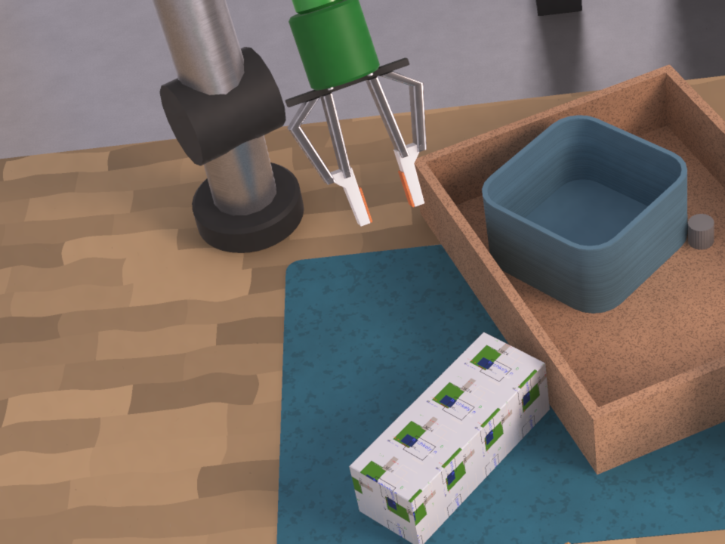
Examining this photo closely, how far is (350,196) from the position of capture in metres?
1.351

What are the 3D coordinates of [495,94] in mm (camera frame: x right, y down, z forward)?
(239, -317, 2934)

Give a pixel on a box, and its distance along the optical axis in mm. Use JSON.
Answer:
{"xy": [450, 438], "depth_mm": 1430}

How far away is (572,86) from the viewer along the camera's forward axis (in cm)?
292.1

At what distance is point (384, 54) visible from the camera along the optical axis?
3067 millimetres

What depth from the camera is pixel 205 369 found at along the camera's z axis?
1.625m

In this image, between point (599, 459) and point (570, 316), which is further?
point (570, 316)

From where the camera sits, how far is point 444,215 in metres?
1.648

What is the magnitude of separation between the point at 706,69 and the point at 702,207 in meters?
1.277

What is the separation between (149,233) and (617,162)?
0.508 metres

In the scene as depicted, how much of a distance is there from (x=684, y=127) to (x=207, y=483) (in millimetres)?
639

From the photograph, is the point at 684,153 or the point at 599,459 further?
the point at 684,153

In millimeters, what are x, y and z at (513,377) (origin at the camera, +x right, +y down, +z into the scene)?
(135, 95, 1471)

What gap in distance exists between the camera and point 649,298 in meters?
1.603

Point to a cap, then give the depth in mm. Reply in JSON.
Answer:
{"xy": [701, 231], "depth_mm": 1625}

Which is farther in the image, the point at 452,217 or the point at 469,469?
the point at 452,217

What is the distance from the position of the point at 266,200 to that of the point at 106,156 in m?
0.258

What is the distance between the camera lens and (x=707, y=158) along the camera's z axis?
1.715 metres

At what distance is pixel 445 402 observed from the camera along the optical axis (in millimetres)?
1461
